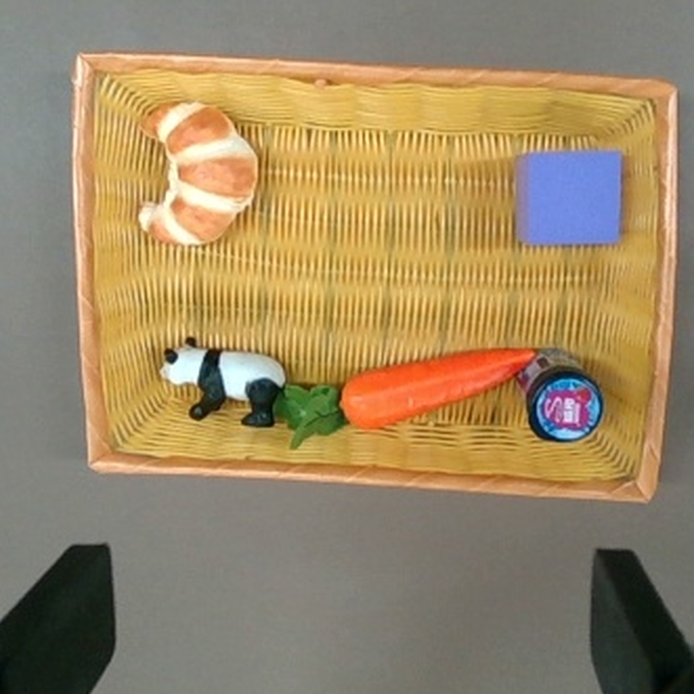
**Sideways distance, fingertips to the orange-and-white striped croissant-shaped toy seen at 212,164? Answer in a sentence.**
I'd say 0.118 m to the left.

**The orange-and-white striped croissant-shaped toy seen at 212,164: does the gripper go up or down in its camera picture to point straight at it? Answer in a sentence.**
Camera frame says up.

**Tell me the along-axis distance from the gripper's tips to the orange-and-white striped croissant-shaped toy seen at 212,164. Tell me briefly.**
Approx. 0.392 m.

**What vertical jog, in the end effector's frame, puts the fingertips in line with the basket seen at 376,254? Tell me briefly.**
Estimate: 0.050 m up.

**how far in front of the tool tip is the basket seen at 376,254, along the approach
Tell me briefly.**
0.442 m along the approach axis.

